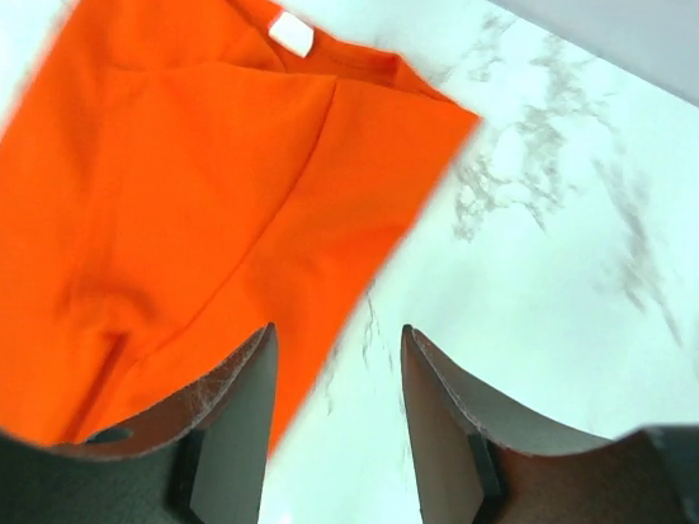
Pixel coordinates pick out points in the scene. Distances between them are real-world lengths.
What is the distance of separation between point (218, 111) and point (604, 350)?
257 millimetres

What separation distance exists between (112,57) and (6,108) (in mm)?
67

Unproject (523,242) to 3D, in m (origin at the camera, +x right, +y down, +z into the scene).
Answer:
(0.100, -0.011, 0.286)

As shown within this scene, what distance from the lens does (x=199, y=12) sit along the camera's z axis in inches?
10.94

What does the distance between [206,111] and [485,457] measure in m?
0.255

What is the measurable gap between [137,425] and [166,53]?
0.255 meters

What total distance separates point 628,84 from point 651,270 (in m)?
0.110

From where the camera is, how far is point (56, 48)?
0.906ft

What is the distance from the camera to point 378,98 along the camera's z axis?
0.896ft

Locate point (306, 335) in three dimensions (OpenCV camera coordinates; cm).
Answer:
(-2.4, 4.1, 27.4)

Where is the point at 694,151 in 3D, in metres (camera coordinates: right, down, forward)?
(0.202, -0.065, 0.290)

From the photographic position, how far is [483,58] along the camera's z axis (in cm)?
28.8

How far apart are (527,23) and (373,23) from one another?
3.52 inches

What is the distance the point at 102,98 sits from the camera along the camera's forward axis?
27.5 centimetres

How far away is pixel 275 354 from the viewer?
14.2 cm

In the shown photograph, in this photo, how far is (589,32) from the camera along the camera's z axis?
28.3 centimetres

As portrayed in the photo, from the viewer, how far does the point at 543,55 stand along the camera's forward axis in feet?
0.948

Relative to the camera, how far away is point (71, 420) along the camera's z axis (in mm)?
268
